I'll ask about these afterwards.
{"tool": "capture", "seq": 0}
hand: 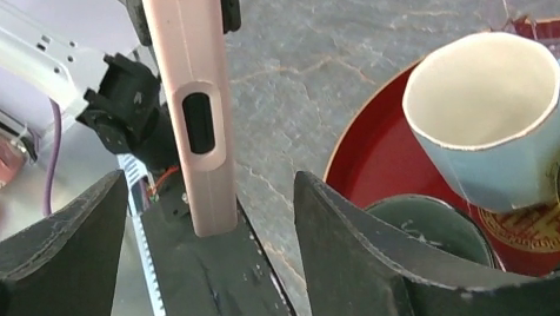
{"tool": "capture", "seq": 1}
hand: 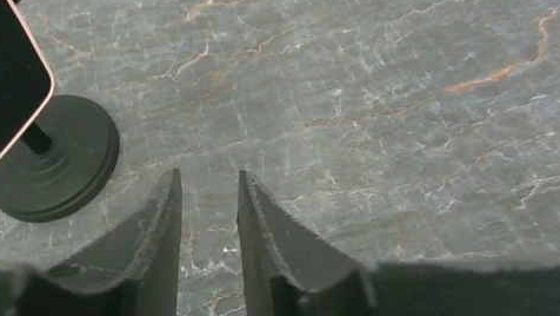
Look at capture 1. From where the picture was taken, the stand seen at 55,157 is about 358mm away.
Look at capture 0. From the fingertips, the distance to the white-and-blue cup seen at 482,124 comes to 222mm.
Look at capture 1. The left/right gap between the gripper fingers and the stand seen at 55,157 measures 124mm to the left.
